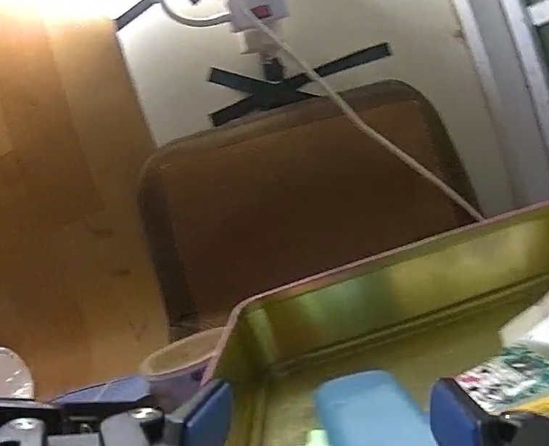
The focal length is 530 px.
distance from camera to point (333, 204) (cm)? I'd say 59.9 cm.
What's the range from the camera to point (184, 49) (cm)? I'd say 63.3 cm.
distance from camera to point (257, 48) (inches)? The camera is 23.9 in from point (257, 48).
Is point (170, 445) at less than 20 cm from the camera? Yes
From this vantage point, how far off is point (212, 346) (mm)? The camera is 409 mm from point (212, 346).
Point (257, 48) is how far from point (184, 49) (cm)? About 9.4 cm, straight-line.
